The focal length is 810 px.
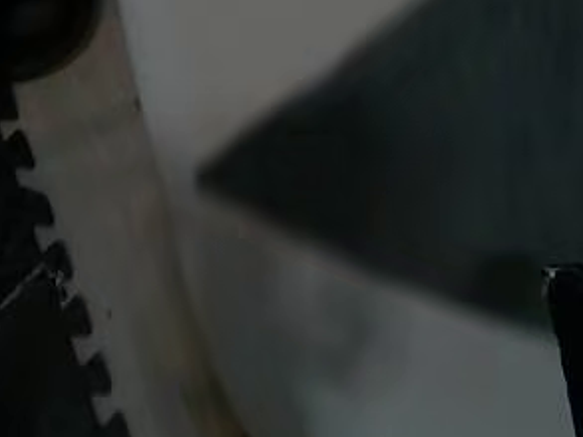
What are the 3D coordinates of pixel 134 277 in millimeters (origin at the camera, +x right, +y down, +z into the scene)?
(-146, 55, 746)

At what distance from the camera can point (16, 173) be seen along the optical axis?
785 mm

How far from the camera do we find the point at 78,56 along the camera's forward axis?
838 millimetres

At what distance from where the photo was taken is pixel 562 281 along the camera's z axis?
0.111 m

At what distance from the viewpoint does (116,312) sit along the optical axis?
730 millimetres

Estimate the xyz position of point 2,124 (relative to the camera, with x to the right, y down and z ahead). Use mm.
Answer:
(-290, -95, 799)

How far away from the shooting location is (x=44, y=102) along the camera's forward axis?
82.0 cm

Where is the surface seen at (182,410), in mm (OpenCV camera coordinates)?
(-96, 167, 702)

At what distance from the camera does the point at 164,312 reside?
733 mm

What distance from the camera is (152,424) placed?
69.6cm

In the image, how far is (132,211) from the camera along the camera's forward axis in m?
0.774

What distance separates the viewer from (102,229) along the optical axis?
2.509ft
